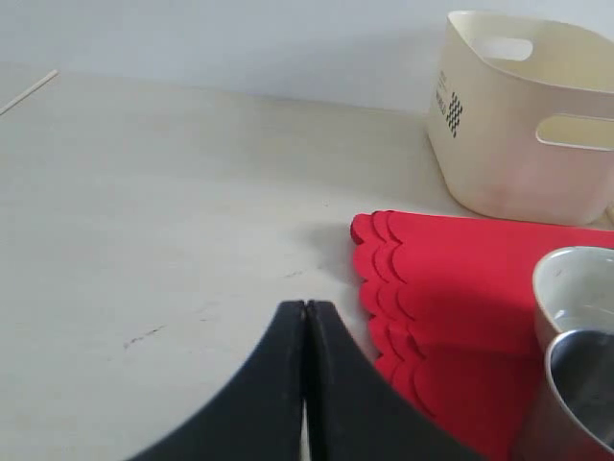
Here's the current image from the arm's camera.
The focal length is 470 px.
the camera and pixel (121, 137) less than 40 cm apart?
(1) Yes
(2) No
(2) No
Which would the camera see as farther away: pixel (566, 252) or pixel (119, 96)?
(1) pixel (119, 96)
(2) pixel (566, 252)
(1) pixel (119, 96)
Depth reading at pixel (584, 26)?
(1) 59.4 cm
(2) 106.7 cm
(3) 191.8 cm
(1) 59.4 cm
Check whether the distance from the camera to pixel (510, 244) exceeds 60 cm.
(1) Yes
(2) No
(2) No
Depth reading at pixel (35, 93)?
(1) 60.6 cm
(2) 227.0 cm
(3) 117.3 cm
(1) 60.6 cm
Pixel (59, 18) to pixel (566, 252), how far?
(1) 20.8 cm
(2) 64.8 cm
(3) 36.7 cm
(2) 64.8 cm
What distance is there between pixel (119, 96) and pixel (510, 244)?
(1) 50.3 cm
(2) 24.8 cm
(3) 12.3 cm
(1) 50.3 cm
